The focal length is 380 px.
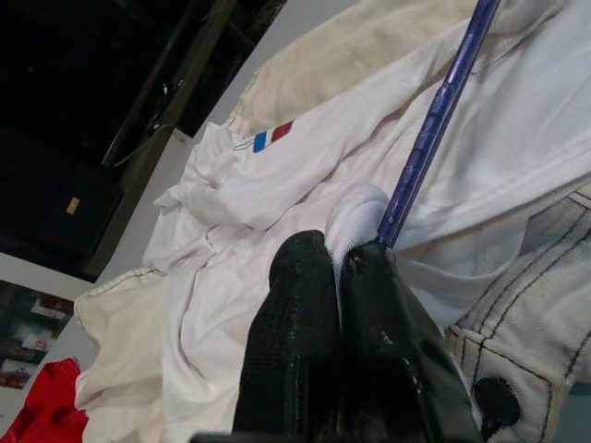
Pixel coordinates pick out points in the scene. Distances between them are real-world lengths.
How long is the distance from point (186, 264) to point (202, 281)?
57 millimetres

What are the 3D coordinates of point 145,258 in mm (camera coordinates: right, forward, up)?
(-213, 514, -50)

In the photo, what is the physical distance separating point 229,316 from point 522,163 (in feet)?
0.65

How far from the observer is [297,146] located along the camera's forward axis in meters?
0.32

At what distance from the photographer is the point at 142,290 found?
361 millimetres

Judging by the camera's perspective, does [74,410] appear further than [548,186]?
Yes

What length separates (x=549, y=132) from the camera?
0.16 meters

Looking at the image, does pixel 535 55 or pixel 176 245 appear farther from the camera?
pixel 176 245

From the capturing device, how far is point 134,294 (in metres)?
0.36

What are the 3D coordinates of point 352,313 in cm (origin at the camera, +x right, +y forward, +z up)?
(0.9, 6.7, -1.6)

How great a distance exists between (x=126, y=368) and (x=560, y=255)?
0.32m

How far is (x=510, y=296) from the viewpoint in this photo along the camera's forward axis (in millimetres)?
147

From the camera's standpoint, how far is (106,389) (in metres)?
0.32

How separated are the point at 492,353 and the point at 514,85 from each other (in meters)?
0.13

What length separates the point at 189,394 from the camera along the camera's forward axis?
23.7 centimetres

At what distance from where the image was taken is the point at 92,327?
0.38m

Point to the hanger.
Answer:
(429, 139)

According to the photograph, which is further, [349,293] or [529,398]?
[529,398]
